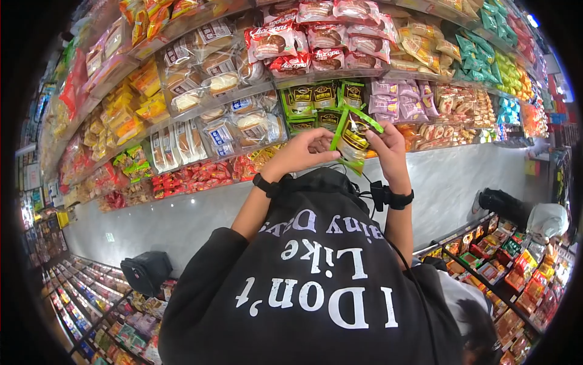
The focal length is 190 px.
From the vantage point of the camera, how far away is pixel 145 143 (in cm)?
57.9

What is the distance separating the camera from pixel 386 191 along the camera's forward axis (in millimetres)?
388

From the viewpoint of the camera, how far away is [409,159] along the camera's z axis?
1.477 metres

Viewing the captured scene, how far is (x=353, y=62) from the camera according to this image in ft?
1.191

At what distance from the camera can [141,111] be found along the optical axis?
0.386 m

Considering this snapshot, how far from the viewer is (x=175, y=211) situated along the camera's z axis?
1627mm

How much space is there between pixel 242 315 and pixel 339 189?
18.27 inches

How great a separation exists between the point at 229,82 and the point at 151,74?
0.285 meters

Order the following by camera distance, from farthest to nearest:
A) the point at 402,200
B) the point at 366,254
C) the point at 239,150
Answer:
the point at 239,150 > the point at 402,200 > the point at 366,254

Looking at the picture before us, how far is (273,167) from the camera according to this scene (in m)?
0.372

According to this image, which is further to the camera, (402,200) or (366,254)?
(402,200)

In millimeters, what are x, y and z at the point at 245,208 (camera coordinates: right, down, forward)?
(-114, 47, 388)

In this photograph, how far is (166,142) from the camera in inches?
24.02

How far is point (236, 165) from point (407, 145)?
82.6cm

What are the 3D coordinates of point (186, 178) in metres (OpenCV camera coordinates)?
(-0.556, -0.038, 0.804)

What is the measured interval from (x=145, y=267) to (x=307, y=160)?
6.801 feet

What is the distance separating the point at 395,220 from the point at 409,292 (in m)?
0.214

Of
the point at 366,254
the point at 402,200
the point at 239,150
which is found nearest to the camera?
the point at 366,254

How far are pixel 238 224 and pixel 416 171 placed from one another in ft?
5.154

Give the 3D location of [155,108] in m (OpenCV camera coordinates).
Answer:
(-0.421, -0.228, 0.392)

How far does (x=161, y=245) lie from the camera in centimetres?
166.4

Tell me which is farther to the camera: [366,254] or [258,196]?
[258,196]
